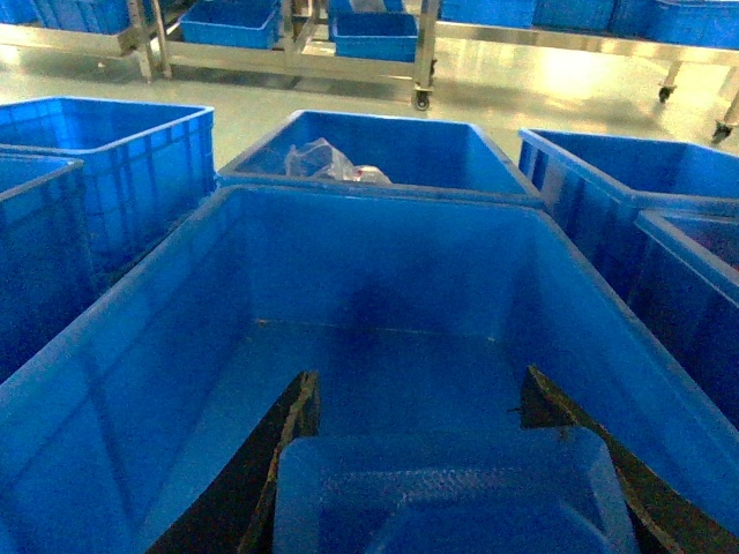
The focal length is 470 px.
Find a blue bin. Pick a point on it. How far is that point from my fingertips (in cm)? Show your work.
Where the fingertips would meet: pixel (420, 394), depth ≈ 10.0 cm
Blue bin: pixel (476, 166), depth ≈ 78.7 cm
Ahead = object depth − fingertip depth = 78.7 − 10.0 = 68.7 cm
Right of the fingertips ≈ 15.4 cm
Down from the fingertips ≈ -23.0 cm
Total distance = √(ahead² + right² + down²) = √(68.7² + 15.4² + (-23.0)²) = 74.1 cm
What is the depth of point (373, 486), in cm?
6.2
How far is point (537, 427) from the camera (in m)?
0.081
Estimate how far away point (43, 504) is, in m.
0.207
